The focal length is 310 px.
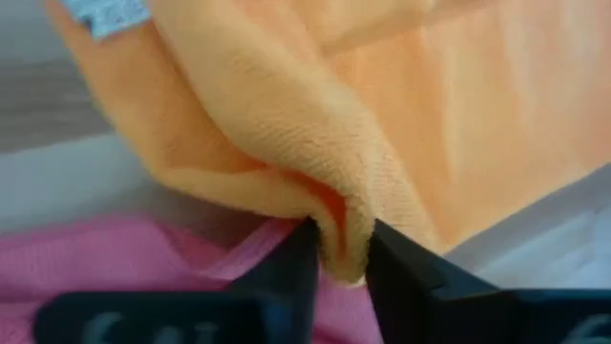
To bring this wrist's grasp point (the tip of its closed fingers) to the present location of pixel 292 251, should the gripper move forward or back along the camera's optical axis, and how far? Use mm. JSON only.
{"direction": "back", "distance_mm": 34}

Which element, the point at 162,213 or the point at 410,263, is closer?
the point at 410,263

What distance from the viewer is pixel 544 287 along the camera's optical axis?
0.23m

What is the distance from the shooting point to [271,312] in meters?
0.04

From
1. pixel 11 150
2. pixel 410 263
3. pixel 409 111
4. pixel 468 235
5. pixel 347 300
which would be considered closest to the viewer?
pixel 410 263

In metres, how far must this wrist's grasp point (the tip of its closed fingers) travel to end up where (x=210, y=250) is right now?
0.06

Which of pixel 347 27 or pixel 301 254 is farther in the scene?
pixel 347 27

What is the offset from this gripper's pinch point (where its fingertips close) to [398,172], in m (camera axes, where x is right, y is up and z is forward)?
(0.036, 0.021, 0.047)

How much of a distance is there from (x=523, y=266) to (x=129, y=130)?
25.8 centimetres

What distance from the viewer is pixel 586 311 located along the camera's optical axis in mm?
35

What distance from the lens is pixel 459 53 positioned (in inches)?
6.88

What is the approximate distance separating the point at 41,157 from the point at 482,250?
0.24 metres

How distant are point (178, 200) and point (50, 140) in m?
0.05

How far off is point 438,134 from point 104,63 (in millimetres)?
162

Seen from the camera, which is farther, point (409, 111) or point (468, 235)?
point (468, 235)

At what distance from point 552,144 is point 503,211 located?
6.2 centimetres

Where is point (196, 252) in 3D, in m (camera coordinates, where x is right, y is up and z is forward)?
(-0.046, -0.032, 0.127)

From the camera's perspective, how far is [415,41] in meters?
0.16

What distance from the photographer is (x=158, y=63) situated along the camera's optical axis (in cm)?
11.8

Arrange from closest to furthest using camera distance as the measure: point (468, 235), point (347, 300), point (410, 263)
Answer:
1. point (410, 263)
2. point (347, 300)
3. point (468, 235)

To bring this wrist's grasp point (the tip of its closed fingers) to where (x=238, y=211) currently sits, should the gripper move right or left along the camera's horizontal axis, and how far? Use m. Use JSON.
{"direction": "left", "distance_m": 0.041}

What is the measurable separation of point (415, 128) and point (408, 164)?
0.02 m

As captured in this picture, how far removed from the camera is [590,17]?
22.0cm

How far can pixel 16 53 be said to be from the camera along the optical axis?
106 mm

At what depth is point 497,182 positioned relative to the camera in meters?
0.20

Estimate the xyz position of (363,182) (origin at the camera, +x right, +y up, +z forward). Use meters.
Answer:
(0.017, -0.002, 0.094)

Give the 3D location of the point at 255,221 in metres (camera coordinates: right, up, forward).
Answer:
(-0.024, -0.021, 0.140)
